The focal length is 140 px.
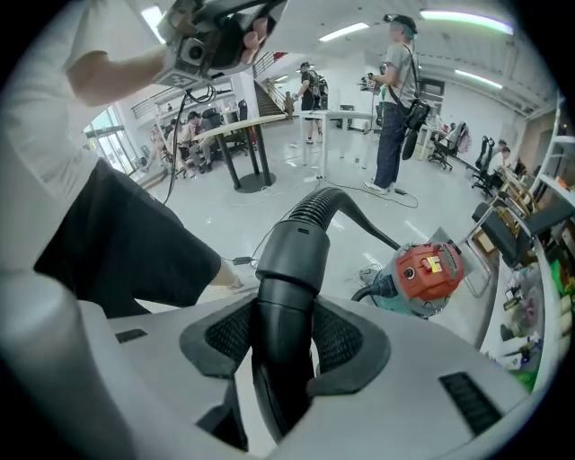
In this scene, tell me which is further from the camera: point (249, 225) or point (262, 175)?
point (262, 175)

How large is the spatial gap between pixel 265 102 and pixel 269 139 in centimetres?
364.4

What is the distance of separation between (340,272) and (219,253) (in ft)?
2.959

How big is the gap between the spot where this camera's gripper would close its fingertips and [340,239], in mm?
973

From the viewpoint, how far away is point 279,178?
174.1 cm

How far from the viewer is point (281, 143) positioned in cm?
302.8

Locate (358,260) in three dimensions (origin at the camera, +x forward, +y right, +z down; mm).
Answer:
(843, 501, 223)

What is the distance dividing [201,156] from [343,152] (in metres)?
2.737

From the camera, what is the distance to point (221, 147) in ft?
4.262

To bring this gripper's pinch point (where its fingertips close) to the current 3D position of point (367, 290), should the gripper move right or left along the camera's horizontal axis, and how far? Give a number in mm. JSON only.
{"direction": "right", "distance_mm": 345}

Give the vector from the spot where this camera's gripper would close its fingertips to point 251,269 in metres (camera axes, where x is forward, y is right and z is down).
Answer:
(0.784, -0.218, 0.239)

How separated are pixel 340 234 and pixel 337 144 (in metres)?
2.712

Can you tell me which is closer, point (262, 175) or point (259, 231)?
point (259, 231)

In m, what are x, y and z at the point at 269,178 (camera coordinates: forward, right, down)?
(1.599, -0.183, -0.596)

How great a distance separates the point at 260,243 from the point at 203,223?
2.408 ft

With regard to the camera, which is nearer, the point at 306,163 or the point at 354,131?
the point at 306,163

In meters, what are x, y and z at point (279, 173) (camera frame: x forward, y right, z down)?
(1.830, -0.059, -0.748)

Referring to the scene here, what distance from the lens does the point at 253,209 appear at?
1.341 metres

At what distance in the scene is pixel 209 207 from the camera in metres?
1.499

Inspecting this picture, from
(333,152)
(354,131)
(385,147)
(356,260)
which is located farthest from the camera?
(354,131)

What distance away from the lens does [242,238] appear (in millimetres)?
1098

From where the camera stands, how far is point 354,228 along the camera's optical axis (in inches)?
40.62

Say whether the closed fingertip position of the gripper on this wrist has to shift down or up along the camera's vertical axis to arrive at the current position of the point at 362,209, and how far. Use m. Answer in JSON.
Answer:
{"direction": "up", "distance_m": 0.217}

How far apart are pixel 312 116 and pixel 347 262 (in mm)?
1541

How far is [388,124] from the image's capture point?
881 mm

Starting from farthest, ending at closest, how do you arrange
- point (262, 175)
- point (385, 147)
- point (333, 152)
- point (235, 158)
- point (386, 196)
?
point (235, 158) → point (333, 152) → point (262, 175) → point (386, 196) → point (385, 147)

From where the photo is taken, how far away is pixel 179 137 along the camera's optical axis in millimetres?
2104
